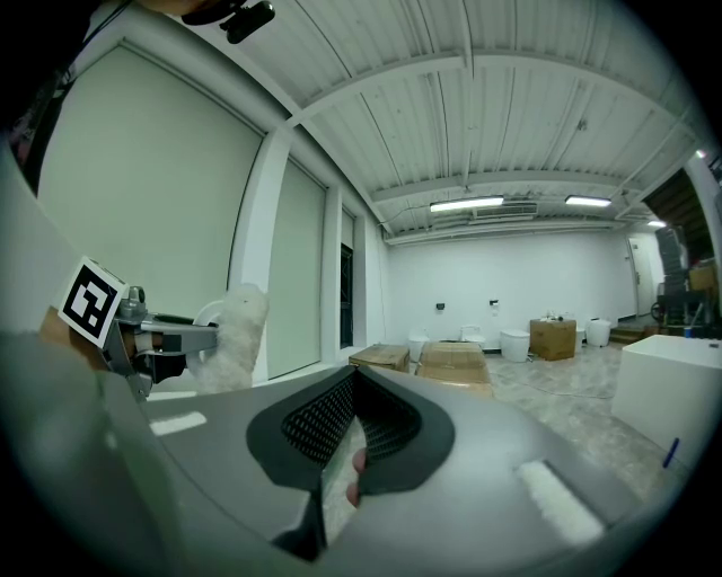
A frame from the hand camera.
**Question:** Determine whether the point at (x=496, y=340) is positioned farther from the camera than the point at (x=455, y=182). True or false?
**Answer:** True.

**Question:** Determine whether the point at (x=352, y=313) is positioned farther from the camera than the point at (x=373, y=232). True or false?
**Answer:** False.

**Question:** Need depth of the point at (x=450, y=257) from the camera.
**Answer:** 332 centimeters.

